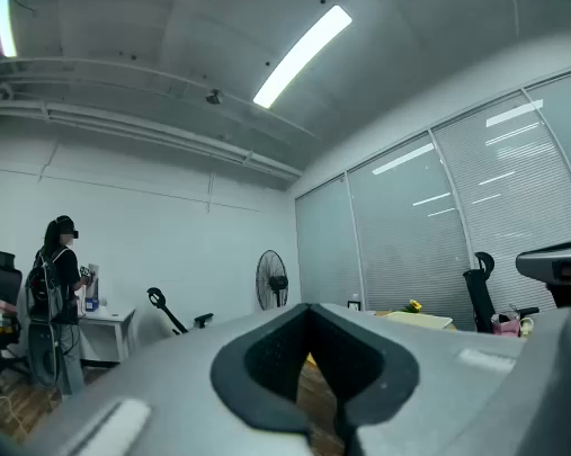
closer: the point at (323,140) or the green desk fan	Not in frame
closer to camera (the point at (354,202) vs the point at (403,145))	The point at (403,145)
fan in view	Yes
